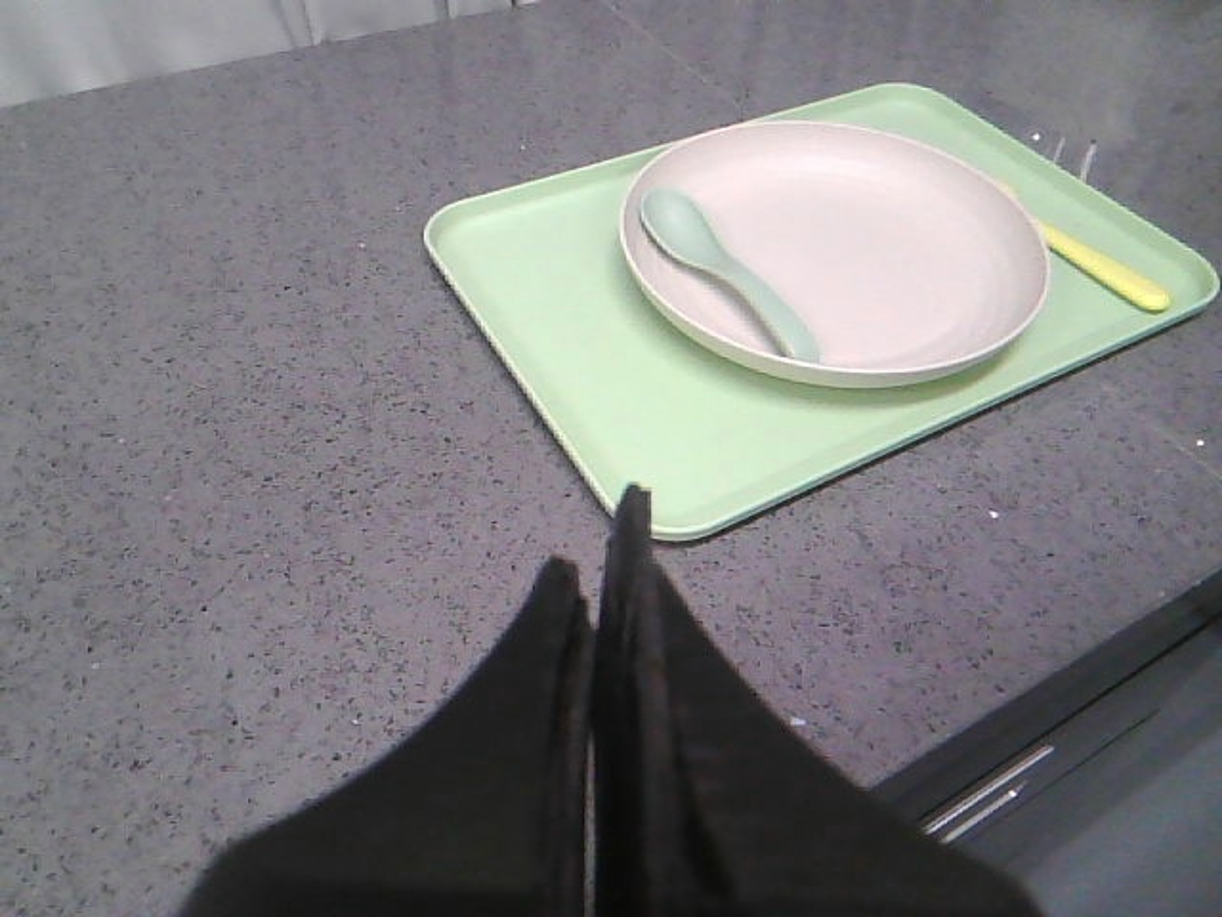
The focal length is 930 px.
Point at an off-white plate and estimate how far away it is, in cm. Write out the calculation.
Position in the image: (909, 262)
Edge pixels: (621, 222), (1048, 287)
Span in pixels = sqrt((1048 - 621)^2 + (287 - 222)^2) = 432 px
True span ≈ 22.1 cm
Distance = focal length * true span / span in pixels = 930 * 22.1 / 432 = 47.6 cm
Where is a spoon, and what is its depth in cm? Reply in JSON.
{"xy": [673, 218], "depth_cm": 52.3}
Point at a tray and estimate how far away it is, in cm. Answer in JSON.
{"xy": [728, 440], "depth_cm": 42.9}
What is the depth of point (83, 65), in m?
0.656
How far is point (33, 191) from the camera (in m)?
0.567
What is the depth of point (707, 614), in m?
0.373
